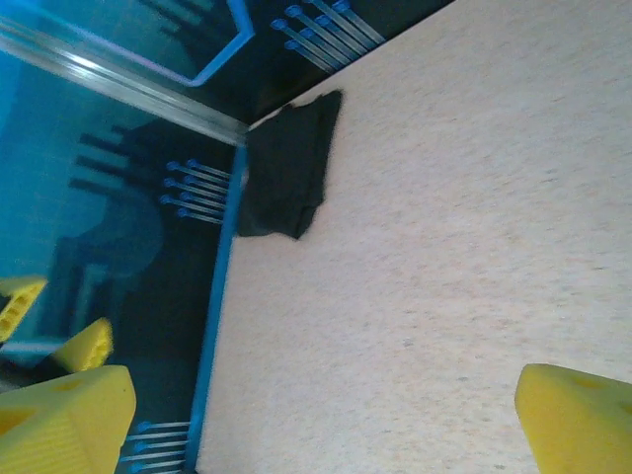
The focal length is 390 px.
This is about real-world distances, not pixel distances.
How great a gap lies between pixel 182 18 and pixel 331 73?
24.7 cm

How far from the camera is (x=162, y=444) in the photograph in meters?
0.762

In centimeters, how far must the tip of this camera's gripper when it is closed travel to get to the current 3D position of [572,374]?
5.5

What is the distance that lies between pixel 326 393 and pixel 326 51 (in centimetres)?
50.7

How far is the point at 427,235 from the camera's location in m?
0.432

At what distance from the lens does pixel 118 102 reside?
2.468 feet

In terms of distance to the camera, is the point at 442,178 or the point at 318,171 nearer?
the point at 442,178

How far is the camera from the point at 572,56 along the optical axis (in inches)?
13.82

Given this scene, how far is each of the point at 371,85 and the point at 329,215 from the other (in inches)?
7.89

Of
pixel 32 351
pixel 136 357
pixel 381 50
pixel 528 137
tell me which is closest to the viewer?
pixel 528 137

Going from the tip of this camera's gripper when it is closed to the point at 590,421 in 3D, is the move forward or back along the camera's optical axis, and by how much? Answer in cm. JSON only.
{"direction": "back", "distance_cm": 2.4}

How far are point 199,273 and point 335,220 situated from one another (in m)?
0.405

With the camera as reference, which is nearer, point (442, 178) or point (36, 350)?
point (442, 178)

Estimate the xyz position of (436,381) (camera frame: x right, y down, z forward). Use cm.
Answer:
(11.9, 14.1, 38.5)

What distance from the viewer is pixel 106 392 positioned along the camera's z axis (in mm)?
83

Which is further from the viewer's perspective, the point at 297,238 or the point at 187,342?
the point at 187,342

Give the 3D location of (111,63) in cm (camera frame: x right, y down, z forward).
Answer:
(-38.2, -32.8, 70.8)

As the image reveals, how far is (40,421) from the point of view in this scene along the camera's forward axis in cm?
6.5

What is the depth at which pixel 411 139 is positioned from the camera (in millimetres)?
481

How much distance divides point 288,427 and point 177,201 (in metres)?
0.508

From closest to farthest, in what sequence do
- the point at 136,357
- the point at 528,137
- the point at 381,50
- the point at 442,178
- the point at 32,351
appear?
the point at 528,137
the point at 442,178
the point at 381,50
the point at 32,351
the point at 136,357

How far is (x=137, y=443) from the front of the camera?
734 millimetres

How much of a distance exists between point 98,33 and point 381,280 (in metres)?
0.614

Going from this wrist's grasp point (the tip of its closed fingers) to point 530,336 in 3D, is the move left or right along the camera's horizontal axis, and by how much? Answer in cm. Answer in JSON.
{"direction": "right", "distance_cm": 18.1}

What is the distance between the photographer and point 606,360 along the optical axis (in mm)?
284

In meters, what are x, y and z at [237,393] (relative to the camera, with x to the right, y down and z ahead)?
(-0.138, 0.262, 0.662)

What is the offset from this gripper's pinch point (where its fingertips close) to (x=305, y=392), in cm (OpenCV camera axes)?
(-1.8, 17.4, 43.7)
